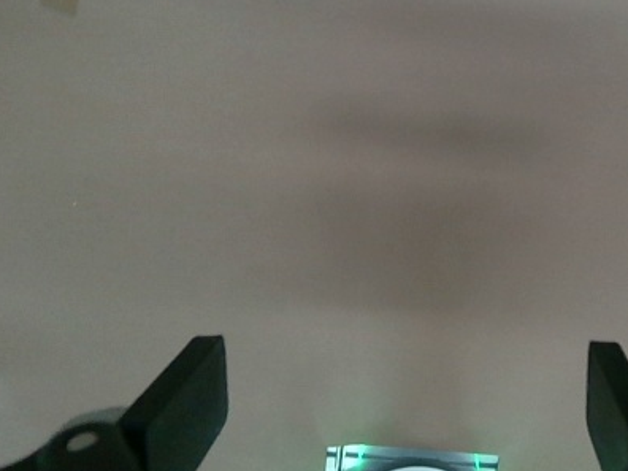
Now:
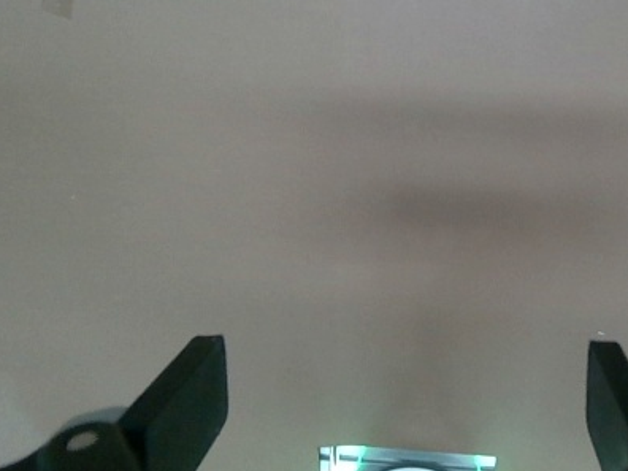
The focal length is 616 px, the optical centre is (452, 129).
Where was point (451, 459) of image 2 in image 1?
[454, 456]
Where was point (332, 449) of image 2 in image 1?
[339, 448]
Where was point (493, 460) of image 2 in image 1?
[496, 459]
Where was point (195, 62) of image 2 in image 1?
[217, 71]
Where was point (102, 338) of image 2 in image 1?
[103, 342]
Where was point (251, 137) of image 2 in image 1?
[274, 151]
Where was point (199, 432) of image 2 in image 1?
on the gripper
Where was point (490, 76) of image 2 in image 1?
[531, 104]
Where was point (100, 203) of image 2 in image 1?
[105, 211]
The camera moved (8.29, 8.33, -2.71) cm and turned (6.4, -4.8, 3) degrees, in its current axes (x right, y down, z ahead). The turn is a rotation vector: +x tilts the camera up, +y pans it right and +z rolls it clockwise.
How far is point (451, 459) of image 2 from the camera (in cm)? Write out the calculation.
Same point in image 1: (454, 456)
Lens distortion: small
Without the rotation = (454, 456) rotated by (-6.4, 4.8, -3) degrees = (528, 550)
Shift in y = 550 − 459 = 91 px
Pixels from centre = 550 − 129 = 421 px
Depth = (focal length × move down − pixels from centre × move ahead) / shift = (616 × 8.33 − 421 × (-2.71)) / 91 = (5131.28 − (-1140.91)) / 91 = 6272.19 / 91 = 68.9 cm
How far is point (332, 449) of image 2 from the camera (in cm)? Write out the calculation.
Same point in image 1: (339, 448)
Lens distortion: small
Without the rotation = (339, 448) rotated by (-6.4, 4.8, -3) degrees = (405, 541)
Shift in y = 541 − 449 = 92 px
Pixels from centre = 541 − 129 = 412 px
Depth = (focal length × move down − pixels from centre × move ahead) / shift = (616 × 8.33 − 412 × (-2.71)) / 92 = (5131.28 − (-1116.52)) / 92 = 6247.8 / 92 = 67.9 cm
